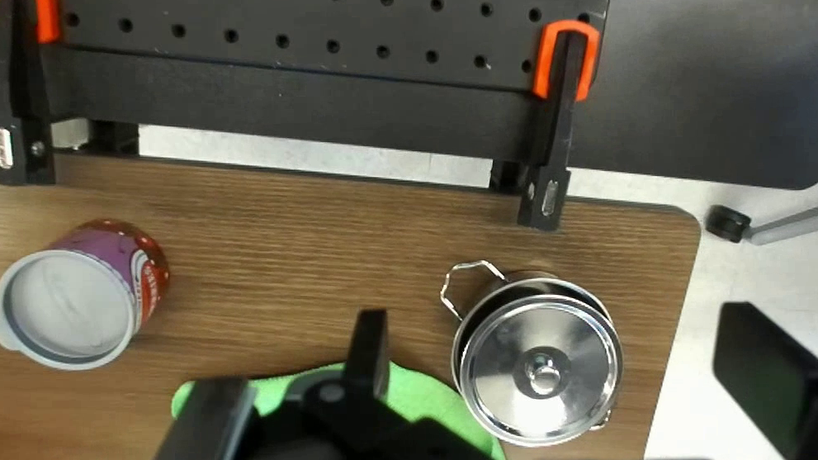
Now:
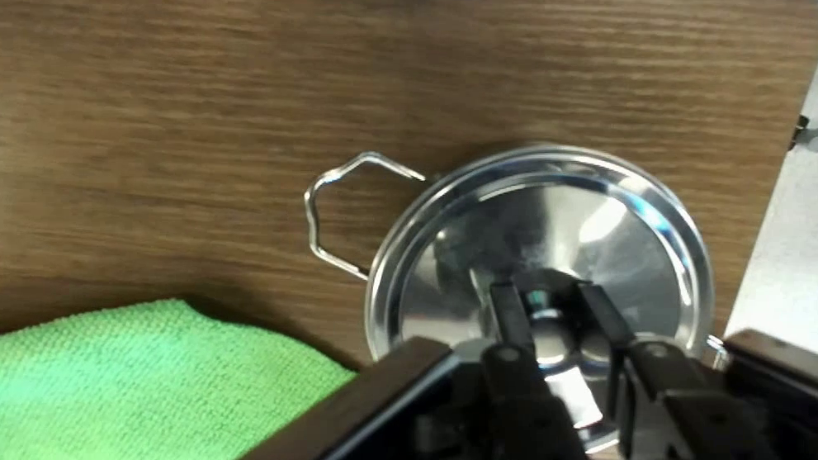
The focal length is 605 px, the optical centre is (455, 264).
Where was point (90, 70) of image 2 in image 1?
[357, 247]
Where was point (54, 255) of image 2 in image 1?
[319, 334]
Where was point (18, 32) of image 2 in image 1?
[328, 231]
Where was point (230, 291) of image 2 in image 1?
[404, 353]
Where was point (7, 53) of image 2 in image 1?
[321, 240]
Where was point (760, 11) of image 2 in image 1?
[669, 223]
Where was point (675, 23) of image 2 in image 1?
[630, 228]
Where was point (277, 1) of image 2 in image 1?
[448, 219]
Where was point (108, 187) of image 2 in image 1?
[353, 301]
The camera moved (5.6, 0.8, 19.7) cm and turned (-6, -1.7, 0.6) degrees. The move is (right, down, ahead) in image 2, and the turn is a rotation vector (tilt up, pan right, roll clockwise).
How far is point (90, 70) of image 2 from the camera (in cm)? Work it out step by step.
Match in image 1: (357, 247)
Lens distortion: small
Corrected for the turn = (357, 247) rotated by (6, 1.7, -0.6) degrees = (374, 184)
Shift in x = 374 − 90 = 284 px
Pixels from centre = 374 − 455 = -81 px
Depth = (focal length × move right − pixels from centre × move ahead) ÷ shift = (605 × 5.6 − (-81) × 19.7) ÷ 284 = (3388 − (-1595.7)) ÷ 284 = 4983.7 ÷ 284 = 17.5 cm
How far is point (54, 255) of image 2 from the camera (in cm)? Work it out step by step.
Match in image 1: (319, 334)
Lens distortion: small
Corrected for the turn = (319, 334) rotated by (6, 1.7, -0.6) degrees = (339, 271)
Shift in x = 339 − 54 = 285 px
Pixels from centre = 339 − 455 = -116 px
Depth = (focal length × move right − pixels from centre × move ahead) ÷ shift = (605 × 5.6 − (-116) × 19.7) ÷ 285 = (3388 − (-2285.2)) ÷ 285 = 5673.2 ÷ 285 = 19.9 cm
